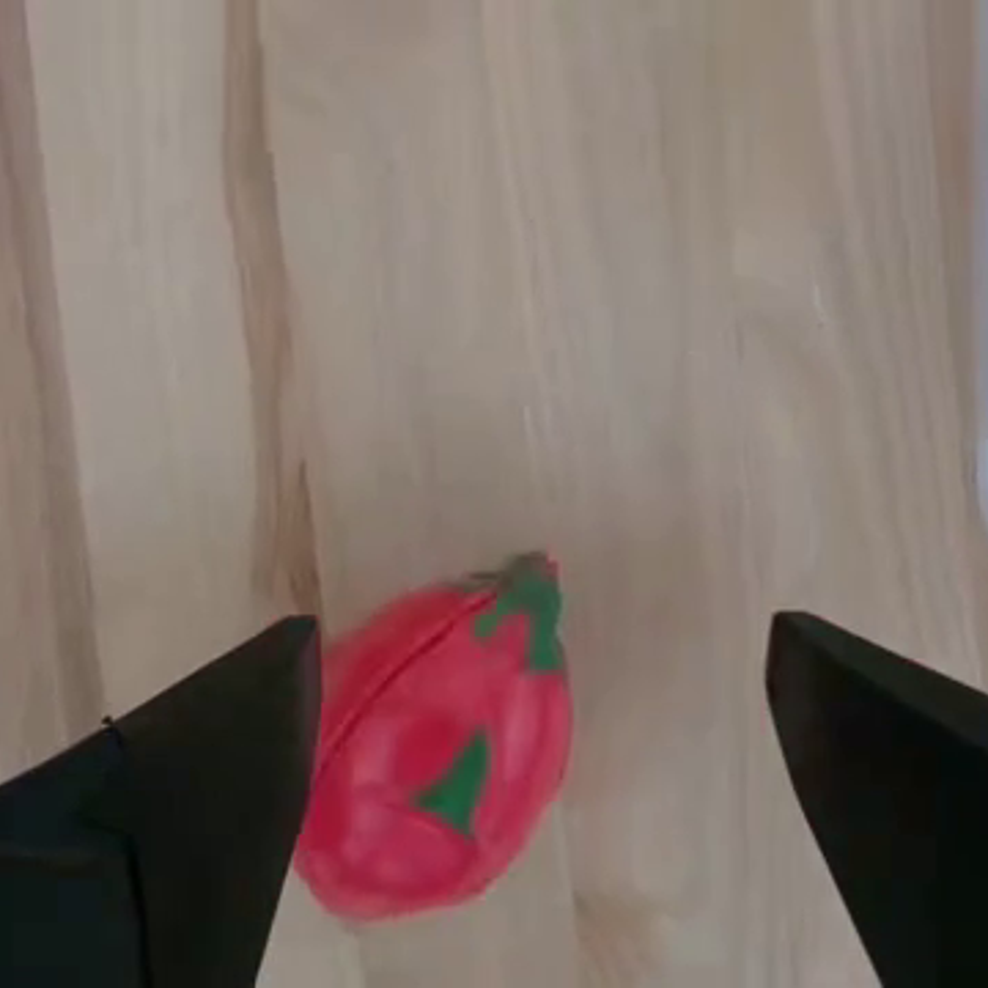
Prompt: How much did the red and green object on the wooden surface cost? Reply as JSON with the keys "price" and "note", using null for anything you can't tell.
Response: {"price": null, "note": "The price can't be told from the photo."}

Prompt: Measure how far the red fruit located at (440, 742) is from the gripper's fingertips. Give it in inches.
Response: Roughly 1.6 inches

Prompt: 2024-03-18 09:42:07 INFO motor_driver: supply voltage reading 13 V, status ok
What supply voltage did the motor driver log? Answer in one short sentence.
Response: The motor driver logged a supply voltage of 13 V.

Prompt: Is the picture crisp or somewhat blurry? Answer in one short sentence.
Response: The picture is somewhat blurry, with soft edges and little fine detail.

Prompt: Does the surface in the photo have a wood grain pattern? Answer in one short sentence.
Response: Yes, wood grain runs along the surface.

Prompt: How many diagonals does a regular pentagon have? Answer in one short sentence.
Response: A regular pentagon has five diagonals.

